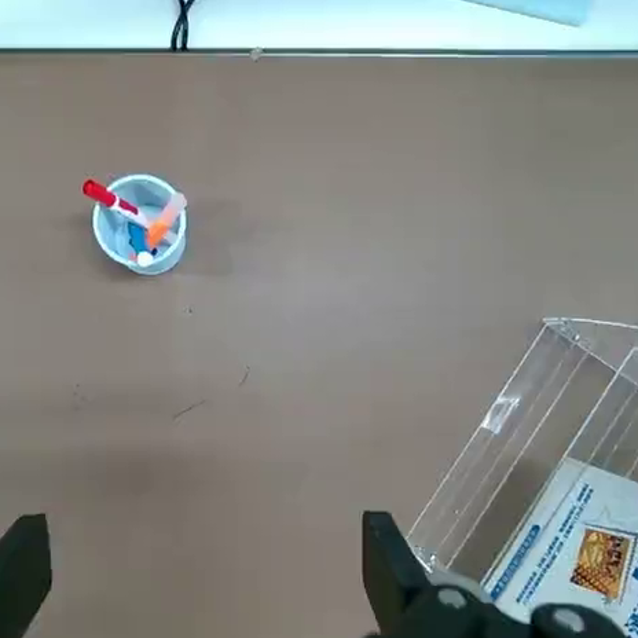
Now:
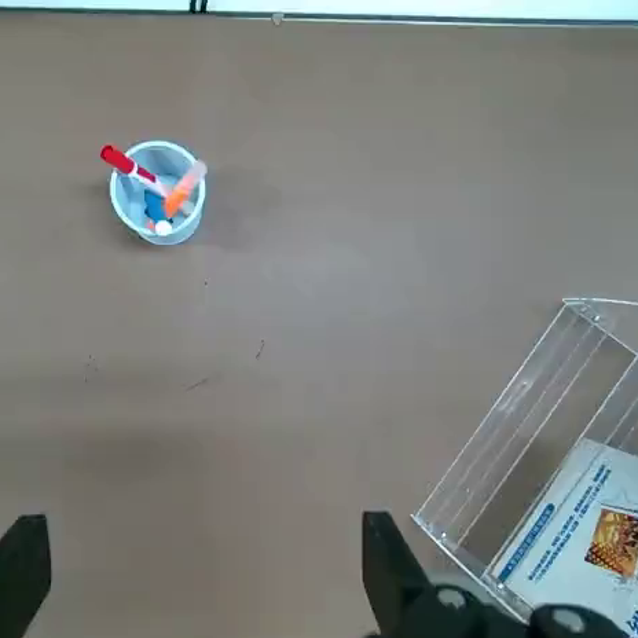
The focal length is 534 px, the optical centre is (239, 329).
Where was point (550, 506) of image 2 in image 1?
[536, 527]
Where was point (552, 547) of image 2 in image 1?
[538, 569]
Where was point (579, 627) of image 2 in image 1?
on the gripper
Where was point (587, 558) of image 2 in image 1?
[573, 579]
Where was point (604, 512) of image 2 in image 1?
[588, 532]
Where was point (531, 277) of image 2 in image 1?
[511, 298]
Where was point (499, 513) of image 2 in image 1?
[488, 534]
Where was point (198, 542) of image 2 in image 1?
[187, 570]
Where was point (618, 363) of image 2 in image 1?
[600, 380]
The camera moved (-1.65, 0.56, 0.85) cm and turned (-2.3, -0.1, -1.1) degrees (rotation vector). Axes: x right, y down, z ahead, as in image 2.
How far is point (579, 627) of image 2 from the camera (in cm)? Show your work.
Match in image 1: it moves with the camera, so can't triangulate
Depth ≈ 8.4 cm
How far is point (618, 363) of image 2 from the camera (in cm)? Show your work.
Match in image 1: (600, 380)
Lens distortion: small
With the camera's turn undone = (600, 380) rotated by (2.3, 0.1, 1.1) degrees = (599, 365)
Parallax in x = 599 - 618 = -19 px
Pixels from centre = 599 - 239 = 360 px
Depth = (focal length * move right - pixels from centre * move ahead) / parallax = (534 * (-1.65) - 360 * 0.85) / (-19) = (-881.1 - 306) / (-19) = -1187.1 / (-19) = 62.5 cm
